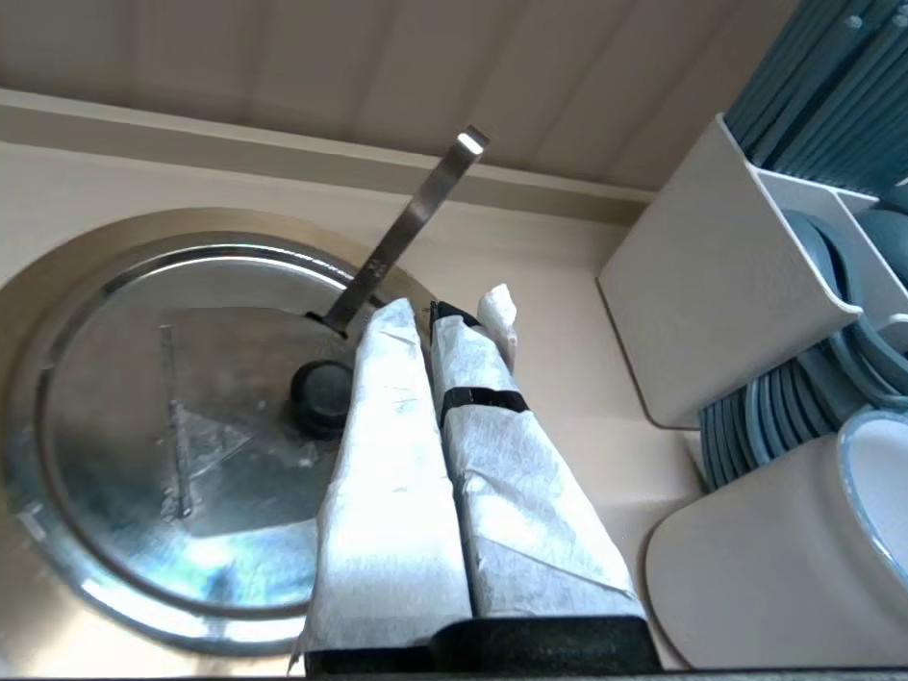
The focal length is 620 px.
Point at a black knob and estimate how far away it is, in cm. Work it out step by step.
Location: (322, 378)
Opposite edges: (315, 438), (324, 359)
Apparent size = √((324 - 315)² + (438 - 359)²) = 80 px
Actual size ≈ 4.2 cm
Distance from the camera = focal length · actual size / apparent size = 620 · 4.2 / 80 = 32.5 cm
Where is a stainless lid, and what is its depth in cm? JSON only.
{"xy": [151, 460], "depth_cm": 29.4}
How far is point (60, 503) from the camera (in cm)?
26.8
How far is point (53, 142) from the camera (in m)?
0.37
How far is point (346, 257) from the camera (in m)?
0.41
